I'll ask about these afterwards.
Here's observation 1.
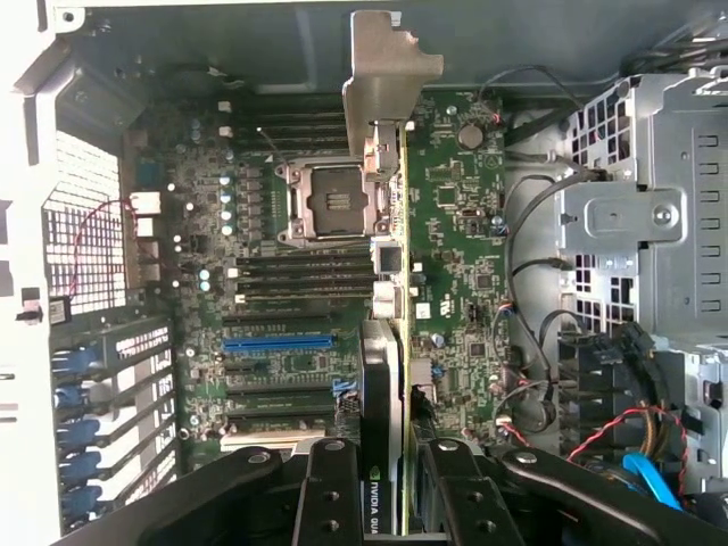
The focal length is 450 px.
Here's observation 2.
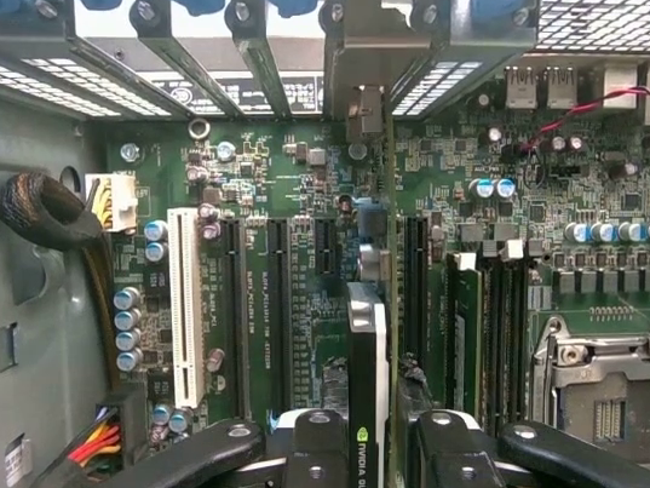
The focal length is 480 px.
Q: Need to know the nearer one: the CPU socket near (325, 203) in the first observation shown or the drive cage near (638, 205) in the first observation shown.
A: drive cage
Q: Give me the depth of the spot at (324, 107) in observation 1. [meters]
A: 0.372
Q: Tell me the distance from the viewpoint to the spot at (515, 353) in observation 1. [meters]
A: 0.393
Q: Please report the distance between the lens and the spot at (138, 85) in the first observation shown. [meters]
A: 0.308
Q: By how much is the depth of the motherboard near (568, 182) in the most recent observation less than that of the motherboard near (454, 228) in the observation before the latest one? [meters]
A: 0.166
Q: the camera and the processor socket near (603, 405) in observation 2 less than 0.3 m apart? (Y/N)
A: Y
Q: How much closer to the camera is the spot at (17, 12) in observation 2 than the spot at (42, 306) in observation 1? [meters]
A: 0.125
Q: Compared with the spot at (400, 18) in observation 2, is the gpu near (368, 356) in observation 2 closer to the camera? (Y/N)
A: N
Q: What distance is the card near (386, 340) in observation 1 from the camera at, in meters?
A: 0.141
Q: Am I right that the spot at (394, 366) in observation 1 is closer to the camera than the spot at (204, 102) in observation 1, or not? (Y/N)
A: Y
